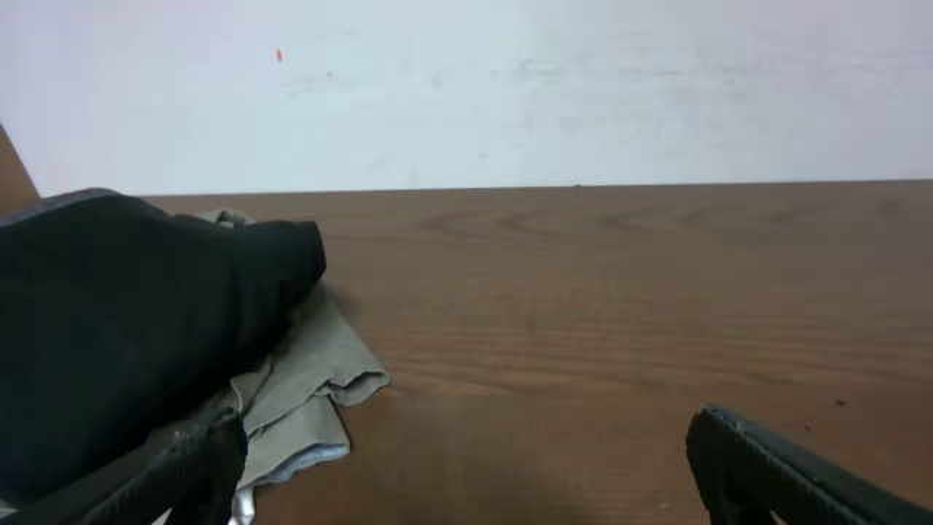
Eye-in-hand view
Operator: My fingers vs the black fabric at (133, 321): how far apart, left to right? Measure in centimetres.
Robot: 15.4 cm left
Operator: Distance of the khaki garment at (305, 381) from the gripper fingertips? Measure in centimetres.
Robot: around 22.6 cm
Operator: Report the distance the black fabric at (133, 321) lies ahead of the fingertips along the gripper's heading. Measure in centimetres.
Robot: around 11.0 cm
